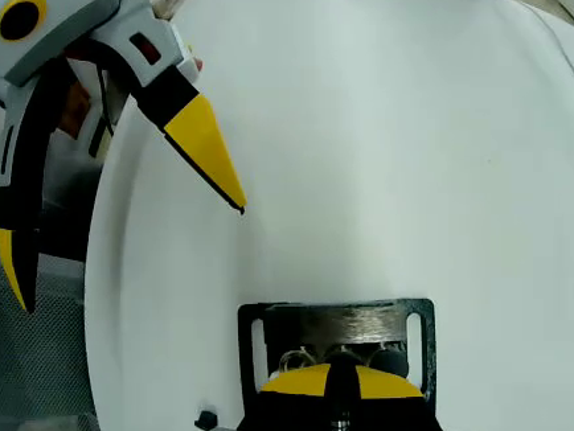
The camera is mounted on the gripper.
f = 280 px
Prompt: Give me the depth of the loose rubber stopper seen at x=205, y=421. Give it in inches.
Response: Approx. 6.5 in

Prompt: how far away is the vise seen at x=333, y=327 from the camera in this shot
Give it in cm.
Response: Approx. 14.1 cm

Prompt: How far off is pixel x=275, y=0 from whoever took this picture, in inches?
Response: Approx. 12.2 in

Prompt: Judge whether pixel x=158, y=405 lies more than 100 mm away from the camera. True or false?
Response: True

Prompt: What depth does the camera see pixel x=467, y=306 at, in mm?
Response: Approx. 165 mm

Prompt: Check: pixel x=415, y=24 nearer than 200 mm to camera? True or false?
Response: False

